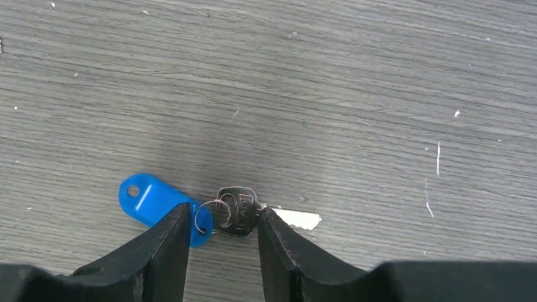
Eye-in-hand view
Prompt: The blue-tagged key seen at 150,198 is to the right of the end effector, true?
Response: no

